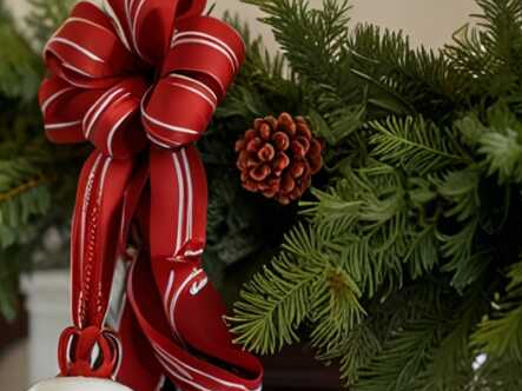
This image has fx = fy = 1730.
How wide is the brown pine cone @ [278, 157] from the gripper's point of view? Roughly 1.7 inches.
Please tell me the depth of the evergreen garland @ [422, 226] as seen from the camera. Roughly 32.9 inches.
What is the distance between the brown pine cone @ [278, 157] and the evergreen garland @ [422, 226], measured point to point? Roughly 3.3 inches.
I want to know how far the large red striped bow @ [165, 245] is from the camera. Roughly 34.5 inches.
